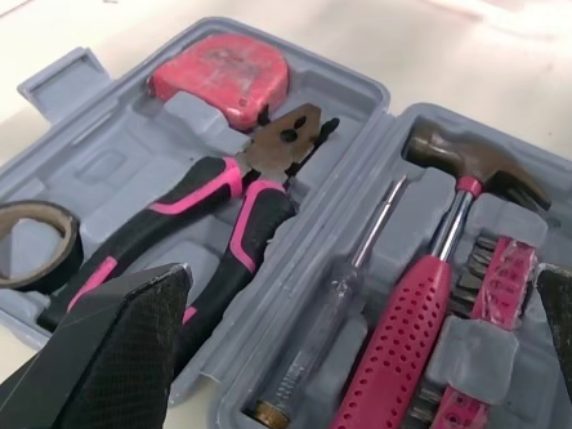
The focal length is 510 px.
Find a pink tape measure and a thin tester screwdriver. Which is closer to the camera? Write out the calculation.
Pink tape measure: pixel (219, 67), depth: about 26.0 cm
Thin tester screwdriver: pixel (338, 305), depth: about 19.7 cm
Depths: 19.7 < 26.0
Answer: thin tester screwdriver
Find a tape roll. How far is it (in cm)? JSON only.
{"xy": [21, 244], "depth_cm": 19.8}
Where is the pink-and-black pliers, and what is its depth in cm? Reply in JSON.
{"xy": [227, 197], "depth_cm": 22.2}
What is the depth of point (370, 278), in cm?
20.8
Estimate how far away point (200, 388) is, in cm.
17.6
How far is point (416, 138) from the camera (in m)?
0.254
